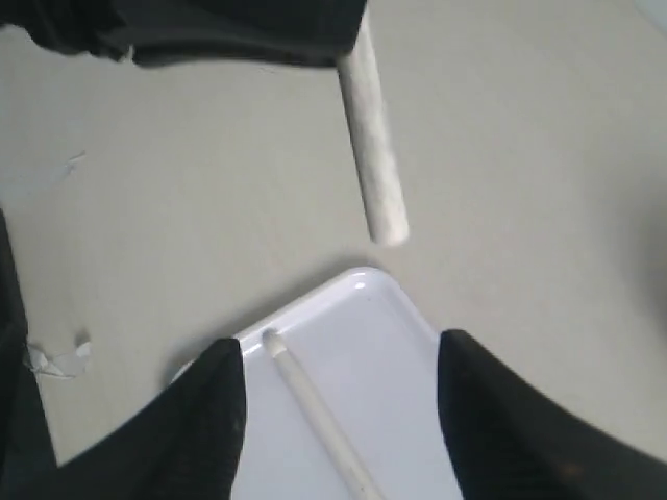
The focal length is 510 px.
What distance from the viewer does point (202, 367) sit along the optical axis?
0.10m

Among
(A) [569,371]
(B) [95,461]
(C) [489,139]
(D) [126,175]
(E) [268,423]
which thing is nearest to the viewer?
(B) [95,461]

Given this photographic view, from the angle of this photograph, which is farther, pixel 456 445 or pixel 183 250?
pixel 183 250

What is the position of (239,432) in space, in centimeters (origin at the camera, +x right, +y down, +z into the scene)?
(-2.0, 4.4, 11.3)

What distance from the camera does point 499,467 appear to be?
82 millimetres

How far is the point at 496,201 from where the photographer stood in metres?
0.46

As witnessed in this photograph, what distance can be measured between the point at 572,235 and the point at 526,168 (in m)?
0.07

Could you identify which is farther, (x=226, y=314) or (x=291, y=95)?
(x=291, y=95)

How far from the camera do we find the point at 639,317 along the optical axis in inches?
16.44

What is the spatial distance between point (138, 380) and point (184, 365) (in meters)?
0.03

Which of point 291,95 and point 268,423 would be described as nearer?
point 268,423

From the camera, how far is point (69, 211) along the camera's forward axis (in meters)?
0.43

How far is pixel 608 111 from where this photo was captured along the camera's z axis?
0.51m

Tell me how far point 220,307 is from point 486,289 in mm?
215

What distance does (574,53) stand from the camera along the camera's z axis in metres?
0.55

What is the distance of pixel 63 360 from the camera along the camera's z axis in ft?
1.25

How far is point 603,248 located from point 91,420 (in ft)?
1.40

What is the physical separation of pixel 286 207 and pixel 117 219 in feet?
0.46

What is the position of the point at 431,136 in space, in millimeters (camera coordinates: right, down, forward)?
(95, -89, 489)

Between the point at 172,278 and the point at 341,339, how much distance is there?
0.14 metres

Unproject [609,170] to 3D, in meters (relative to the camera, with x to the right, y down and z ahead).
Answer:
(0.258, -0.056, 0.482)

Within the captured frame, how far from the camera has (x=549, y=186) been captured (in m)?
0.47

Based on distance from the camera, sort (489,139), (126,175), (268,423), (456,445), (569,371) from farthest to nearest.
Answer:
(489,139) → (126,175) → (569,371) → (268,423) → (456,445)
